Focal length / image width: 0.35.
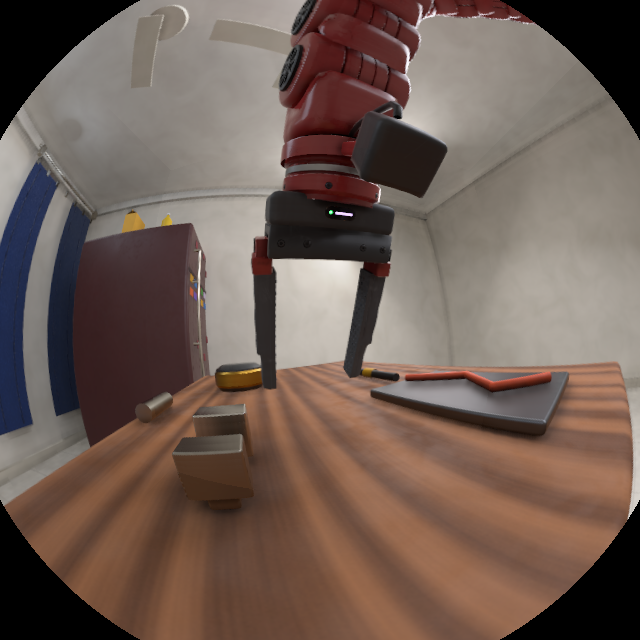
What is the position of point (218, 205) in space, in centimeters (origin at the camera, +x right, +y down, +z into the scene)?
(-117.2, -132.3, 213.5)

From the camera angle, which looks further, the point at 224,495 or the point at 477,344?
the point at 477,344

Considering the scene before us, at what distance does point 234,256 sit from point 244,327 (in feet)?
2.482

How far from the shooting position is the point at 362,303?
172 millimetres

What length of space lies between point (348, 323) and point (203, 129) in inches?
97.63

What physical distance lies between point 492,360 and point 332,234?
3131mm

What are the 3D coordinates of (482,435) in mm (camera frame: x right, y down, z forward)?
(135, 96, 131)

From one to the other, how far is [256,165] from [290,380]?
7.499 ft

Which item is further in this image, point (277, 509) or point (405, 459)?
point (405, 459)

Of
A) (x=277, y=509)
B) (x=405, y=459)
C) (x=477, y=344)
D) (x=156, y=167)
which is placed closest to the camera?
(x=277, y=509)

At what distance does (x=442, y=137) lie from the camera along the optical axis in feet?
4.839

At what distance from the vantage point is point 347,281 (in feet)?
8.242

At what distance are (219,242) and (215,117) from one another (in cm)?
130.3

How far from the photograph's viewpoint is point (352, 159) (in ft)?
0.215

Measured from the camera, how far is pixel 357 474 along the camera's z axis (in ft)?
0.414

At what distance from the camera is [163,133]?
3.562ft

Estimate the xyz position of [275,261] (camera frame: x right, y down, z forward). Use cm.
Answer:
(-47.4, -62.4, 227.2)

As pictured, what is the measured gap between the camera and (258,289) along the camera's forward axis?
136 millimetres

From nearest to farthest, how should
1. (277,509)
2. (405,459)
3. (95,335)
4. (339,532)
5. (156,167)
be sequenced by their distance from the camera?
(339,532) → (277,509) → (405,459) → (95,335) → (156,167)

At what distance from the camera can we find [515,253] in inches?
70.87

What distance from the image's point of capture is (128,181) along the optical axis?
4.683 ft

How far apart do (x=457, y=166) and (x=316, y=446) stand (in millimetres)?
3123

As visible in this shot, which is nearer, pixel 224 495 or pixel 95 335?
pixel 224 495
